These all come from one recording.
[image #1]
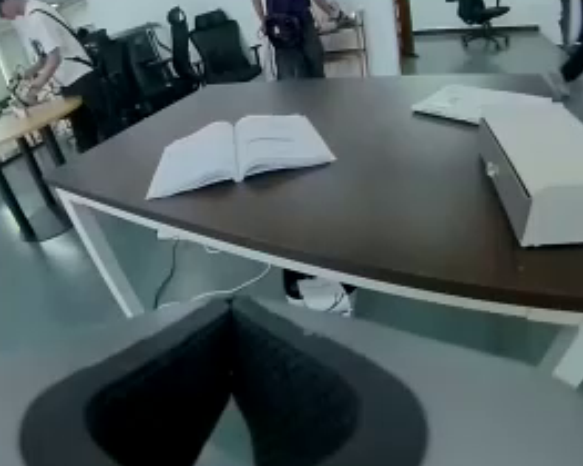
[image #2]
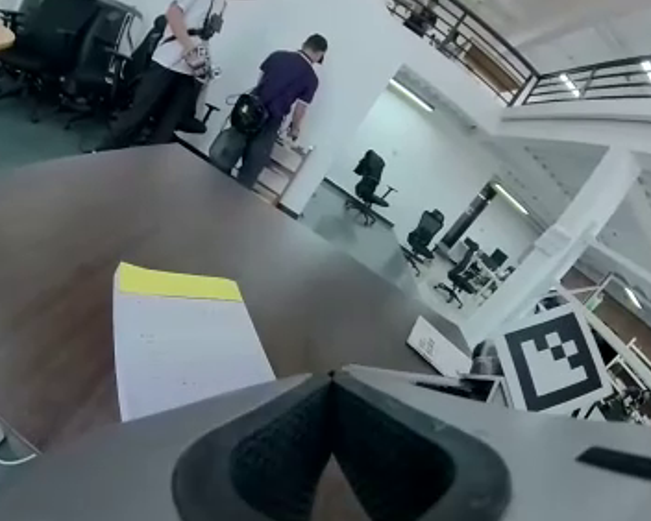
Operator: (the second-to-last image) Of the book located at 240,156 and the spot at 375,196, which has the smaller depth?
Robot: spot at 375,196
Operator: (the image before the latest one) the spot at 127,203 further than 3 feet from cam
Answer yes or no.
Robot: no
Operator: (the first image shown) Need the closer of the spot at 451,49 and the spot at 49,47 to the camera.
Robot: spot at 49,47
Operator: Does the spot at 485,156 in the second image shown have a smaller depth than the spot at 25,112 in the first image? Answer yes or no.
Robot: no
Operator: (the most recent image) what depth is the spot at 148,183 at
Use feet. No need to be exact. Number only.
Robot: 2
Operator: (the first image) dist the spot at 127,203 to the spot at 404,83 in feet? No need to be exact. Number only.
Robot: 3
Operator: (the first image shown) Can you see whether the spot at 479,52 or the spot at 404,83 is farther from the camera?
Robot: spot at 479,52
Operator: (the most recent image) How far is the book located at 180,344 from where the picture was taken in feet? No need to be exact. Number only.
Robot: 1
